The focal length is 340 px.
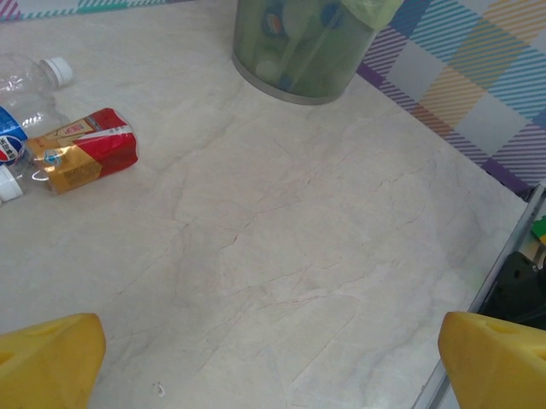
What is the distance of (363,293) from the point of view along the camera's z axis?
368 mm

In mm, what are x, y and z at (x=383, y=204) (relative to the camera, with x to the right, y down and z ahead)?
(159, -2, 461)

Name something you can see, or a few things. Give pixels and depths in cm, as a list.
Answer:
- red carton [85, 158]: 32.2 cm
- white cap [62, 71]: 39.4 cm

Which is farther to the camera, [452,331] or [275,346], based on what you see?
[275,346]

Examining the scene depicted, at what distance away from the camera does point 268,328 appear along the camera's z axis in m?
0.319

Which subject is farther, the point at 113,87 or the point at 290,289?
the point at 113,87

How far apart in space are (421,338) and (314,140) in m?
0.298

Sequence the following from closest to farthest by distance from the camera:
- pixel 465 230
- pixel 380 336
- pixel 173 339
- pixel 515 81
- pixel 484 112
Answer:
1. pixel 173 339
2. pixel 380 336
3. pixel 465 230
4. pixel 515 81
5. pixel 484 112

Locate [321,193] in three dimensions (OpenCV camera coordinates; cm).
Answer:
(7.0, -1.5, 44.1)

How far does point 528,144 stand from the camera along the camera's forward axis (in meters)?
0.586

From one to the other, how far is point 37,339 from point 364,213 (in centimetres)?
40.9

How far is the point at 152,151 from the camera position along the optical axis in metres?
0.410

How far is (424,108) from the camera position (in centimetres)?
68.4

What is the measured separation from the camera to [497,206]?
20.75 inches

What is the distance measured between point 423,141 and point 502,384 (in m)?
0.576

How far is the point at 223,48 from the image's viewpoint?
590 millimetres

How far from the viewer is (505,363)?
0.069 m

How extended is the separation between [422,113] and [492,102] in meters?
0.126
